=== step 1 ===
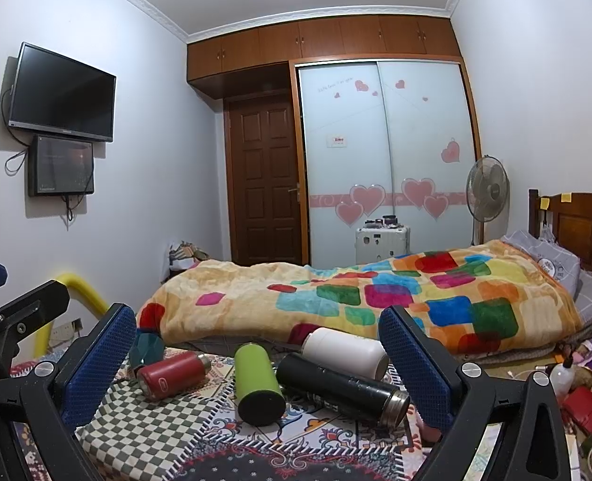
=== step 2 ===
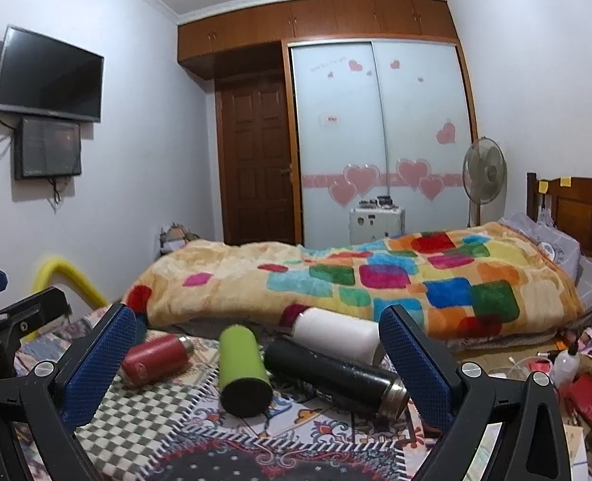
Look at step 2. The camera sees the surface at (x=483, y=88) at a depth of 5 ft.
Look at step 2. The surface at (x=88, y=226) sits 4 ft from the camera.
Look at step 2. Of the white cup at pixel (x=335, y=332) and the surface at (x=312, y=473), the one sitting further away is the white cup at pixel (x=335, y=332).
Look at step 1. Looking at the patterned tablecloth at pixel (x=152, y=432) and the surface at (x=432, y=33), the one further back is the surface at (x=432, y=33).
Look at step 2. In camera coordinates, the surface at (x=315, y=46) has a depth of 7 ft.
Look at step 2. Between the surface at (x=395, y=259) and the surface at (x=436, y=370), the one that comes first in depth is the surface at (x=436, y=370).
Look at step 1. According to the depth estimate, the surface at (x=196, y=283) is 3 ft from the camera.
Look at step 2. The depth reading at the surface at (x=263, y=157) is 10 ft.
